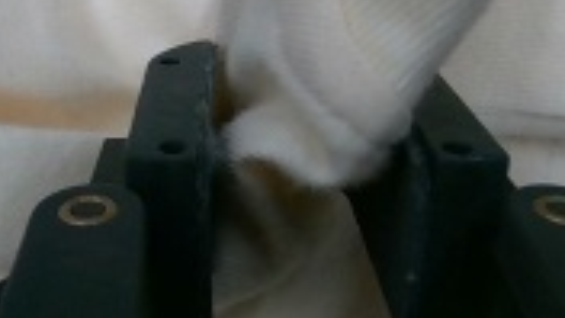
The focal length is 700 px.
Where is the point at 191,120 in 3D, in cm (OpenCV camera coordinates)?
(-1.1, -0.5, 8.3)

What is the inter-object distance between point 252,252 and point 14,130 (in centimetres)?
4.0

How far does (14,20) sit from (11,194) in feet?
0.099

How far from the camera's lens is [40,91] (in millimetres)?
109

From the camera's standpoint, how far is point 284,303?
9.8 centimetres

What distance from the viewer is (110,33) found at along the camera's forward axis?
0.111 meters

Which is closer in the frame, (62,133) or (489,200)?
(489,200)

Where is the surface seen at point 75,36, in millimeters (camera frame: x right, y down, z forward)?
(-34, -20, 111)

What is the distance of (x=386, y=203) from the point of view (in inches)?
3.43

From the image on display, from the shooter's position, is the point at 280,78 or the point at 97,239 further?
the point at 280,78

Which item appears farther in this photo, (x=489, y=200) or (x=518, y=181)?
(x=518, y=181)

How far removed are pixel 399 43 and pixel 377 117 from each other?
0.037 feet

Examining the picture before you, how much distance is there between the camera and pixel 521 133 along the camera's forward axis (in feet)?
0.328

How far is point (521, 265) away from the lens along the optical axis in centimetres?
7.1

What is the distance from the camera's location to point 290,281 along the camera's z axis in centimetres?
9.8

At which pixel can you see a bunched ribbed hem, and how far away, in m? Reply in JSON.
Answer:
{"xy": [341, 36], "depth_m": 0.089}

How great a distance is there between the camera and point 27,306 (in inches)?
2.34
